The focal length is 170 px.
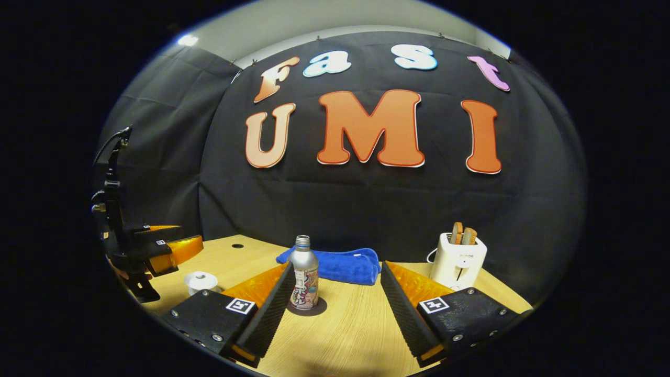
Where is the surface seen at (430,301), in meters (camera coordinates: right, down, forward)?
(0.052, 0.069, 0.063)

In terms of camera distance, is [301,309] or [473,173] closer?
[301,309]

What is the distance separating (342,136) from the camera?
1.674 feet

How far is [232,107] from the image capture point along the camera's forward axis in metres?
0.752

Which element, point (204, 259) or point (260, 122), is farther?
point (260, 122)

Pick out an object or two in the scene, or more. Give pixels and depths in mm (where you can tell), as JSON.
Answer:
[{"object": "teacup", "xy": [200, 281]}, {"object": "dark round coaster", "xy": [309, 312], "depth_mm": 254}, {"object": "white toaster", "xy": [459, 261], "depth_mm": 250}, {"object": "folded blue towel", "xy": [335, 264], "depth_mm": 484}, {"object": "silver water bottle", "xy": [304, 280]}]

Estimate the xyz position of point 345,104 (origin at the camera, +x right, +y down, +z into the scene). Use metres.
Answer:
(0.032, -0.342, 0.502)

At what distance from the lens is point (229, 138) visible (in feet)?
2.336

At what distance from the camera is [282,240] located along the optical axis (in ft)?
2.099

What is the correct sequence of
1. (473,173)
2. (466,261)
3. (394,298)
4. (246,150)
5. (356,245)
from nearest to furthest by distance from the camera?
1. (394,298)
2. (466,261)
3. (473,173)
4. (356,245)
5. (246,150)

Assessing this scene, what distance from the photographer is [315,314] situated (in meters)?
0.249

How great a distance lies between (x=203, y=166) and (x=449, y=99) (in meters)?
1.219

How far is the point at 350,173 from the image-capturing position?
1.703 feet

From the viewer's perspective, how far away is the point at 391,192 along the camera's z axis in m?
0.488

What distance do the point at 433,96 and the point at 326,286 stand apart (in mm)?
734

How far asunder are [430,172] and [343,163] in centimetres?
26.7

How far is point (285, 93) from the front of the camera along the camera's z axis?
61.5 centimetres

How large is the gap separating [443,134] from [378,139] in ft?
0.676
